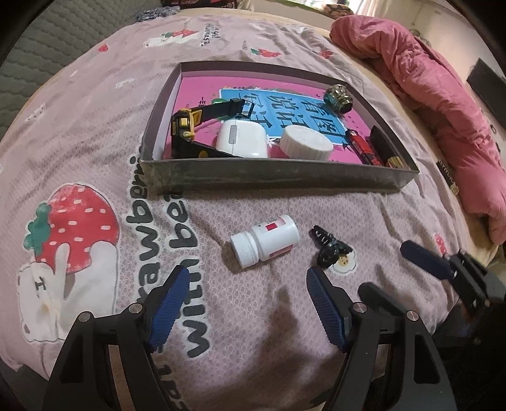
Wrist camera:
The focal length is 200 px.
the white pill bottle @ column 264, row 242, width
1 in.

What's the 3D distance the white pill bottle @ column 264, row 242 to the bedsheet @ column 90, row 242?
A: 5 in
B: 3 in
A

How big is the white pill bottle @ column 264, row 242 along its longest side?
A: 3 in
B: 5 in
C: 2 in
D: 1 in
C

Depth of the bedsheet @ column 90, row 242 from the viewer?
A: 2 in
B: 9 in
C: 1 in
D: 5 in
D

